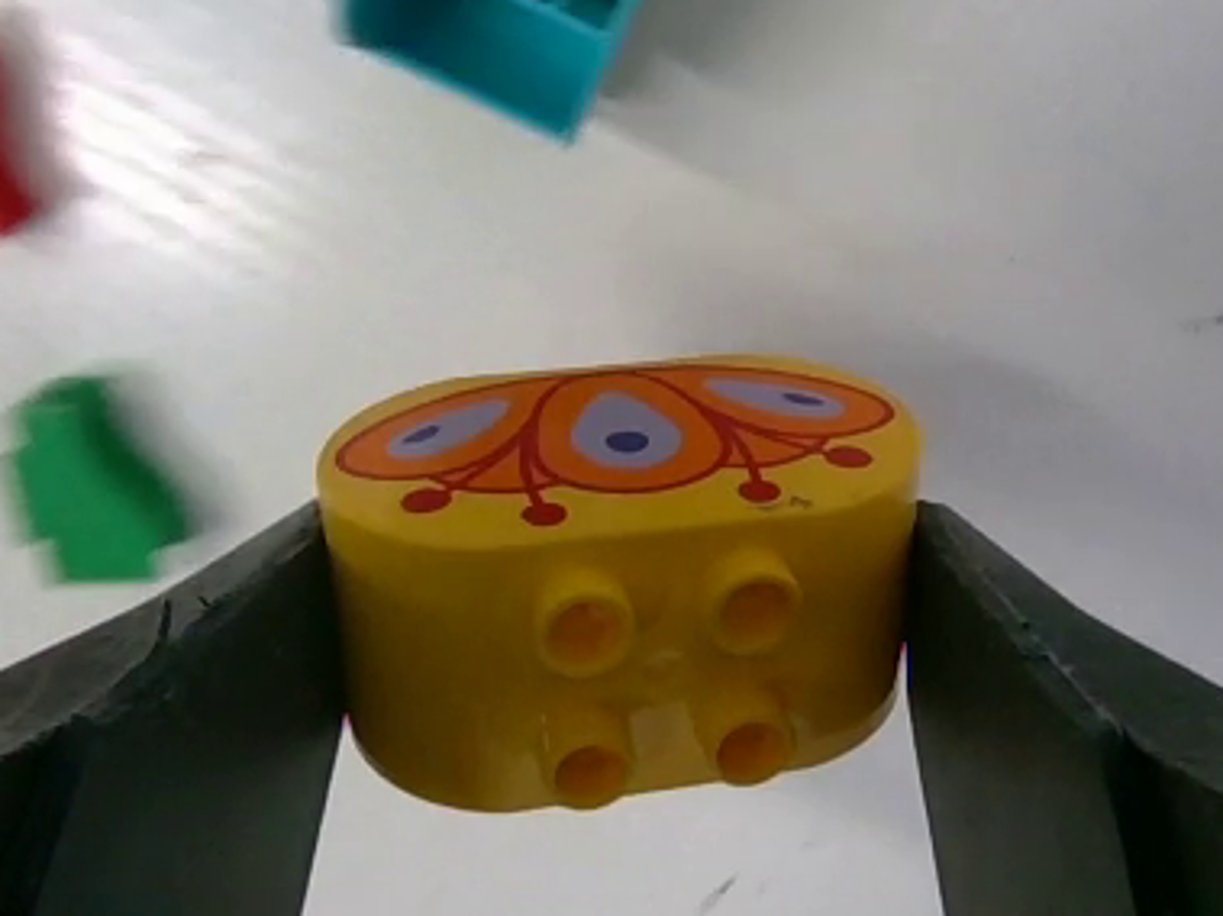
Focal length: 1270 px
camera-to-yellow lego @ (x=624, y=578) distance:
118 mm
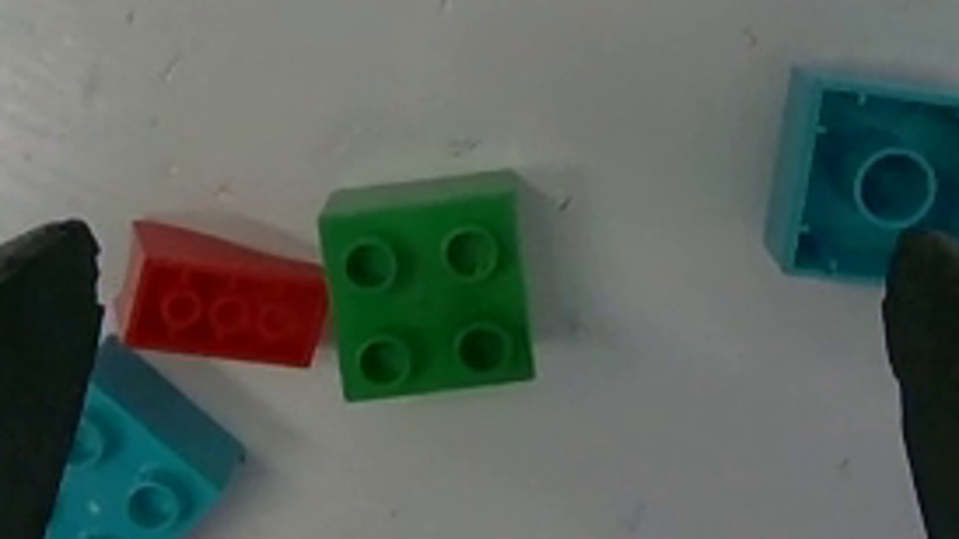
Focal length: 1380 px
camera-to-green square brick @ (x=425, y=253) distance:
221 mm
